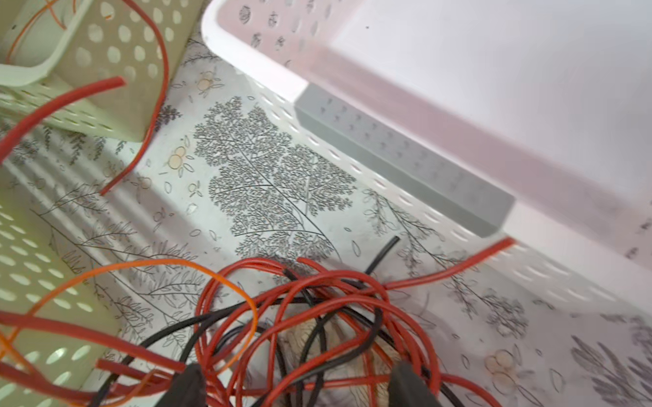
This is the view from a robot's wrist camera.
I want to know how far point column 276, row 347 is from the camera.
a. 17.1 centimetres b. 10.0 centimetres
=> a
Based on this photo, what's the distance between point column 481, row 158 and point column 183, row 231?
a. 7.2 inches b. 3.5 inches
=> a
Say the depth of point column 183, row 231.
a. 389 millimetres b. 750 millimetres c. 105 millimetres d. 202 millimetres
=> d
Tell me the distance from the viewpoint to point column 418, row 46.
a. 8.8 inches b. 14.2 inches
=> a
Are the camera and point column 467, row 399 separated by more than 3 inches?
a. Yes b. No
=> a
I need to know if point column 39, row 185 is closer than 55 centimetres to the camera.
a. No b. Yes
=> b
